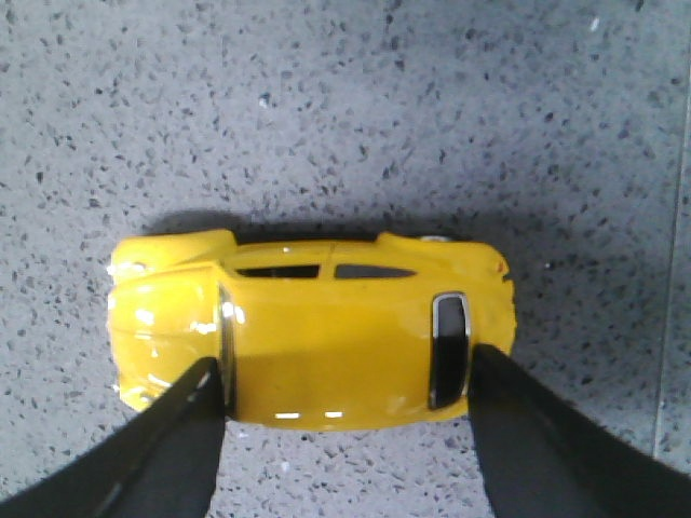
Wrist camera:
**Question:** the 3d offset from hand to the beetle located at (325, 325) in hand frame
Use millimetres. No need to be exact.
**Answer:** left: 6 mm, up: 17 mm and back: 0 mm

